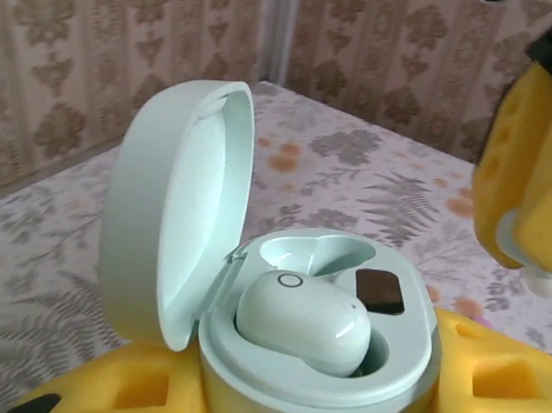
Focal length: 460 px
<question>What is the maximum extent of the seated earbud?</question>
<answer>2.0 centimeters.</answer>
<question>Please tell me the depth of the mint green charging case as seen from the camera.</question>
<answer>7.8 centimeters.</answer>
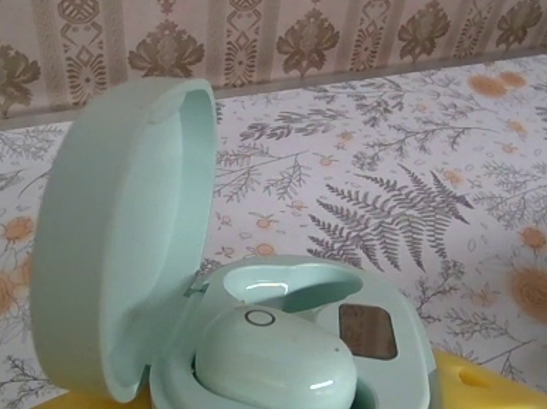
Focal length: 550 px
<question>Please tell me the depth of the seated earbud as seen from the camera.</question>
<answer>7.3 centimeters.</answer>
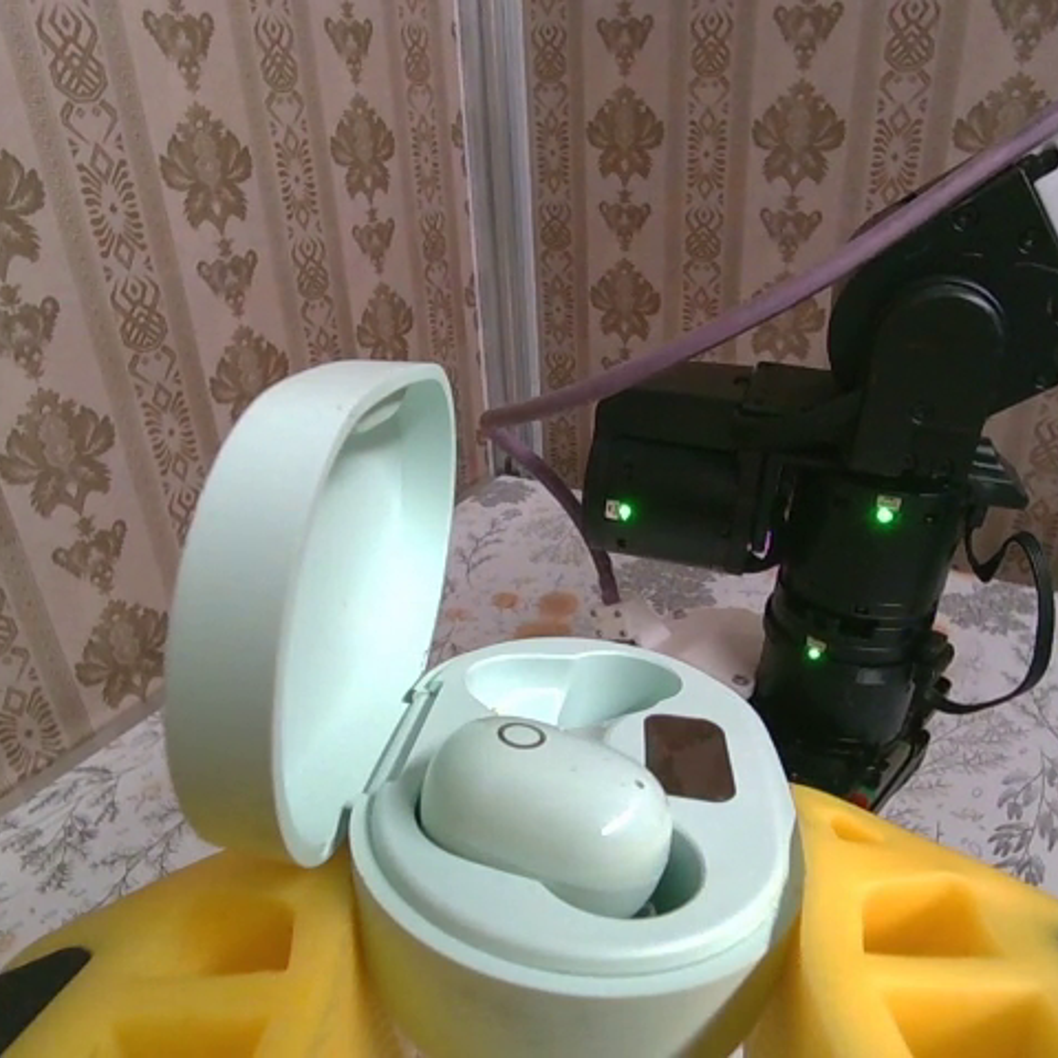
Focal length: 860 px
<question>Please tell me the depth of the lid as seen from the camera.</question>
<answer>9.3 centimeters.</answer>
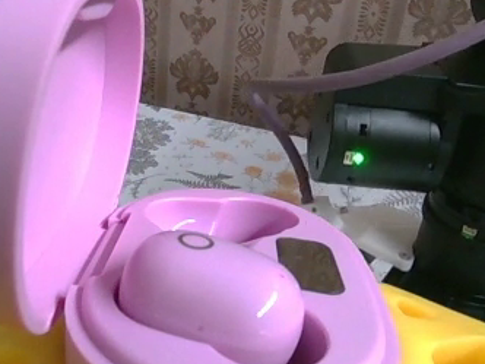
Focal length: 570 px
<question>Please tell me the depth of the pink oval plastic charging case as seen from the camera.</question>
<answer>6.0 centimeters.</answer>
